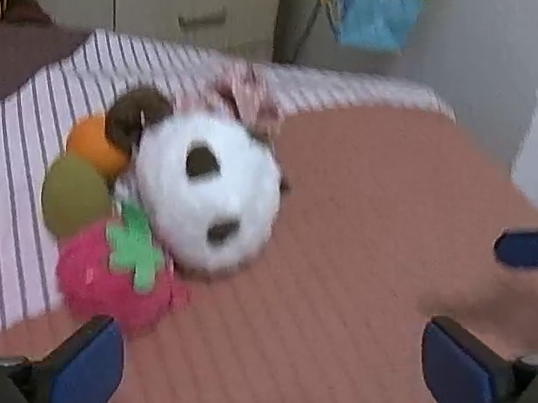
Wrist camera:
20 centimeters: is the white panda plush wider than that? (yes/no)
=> no
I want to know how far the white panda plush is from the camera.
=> around 32.3 centimeters
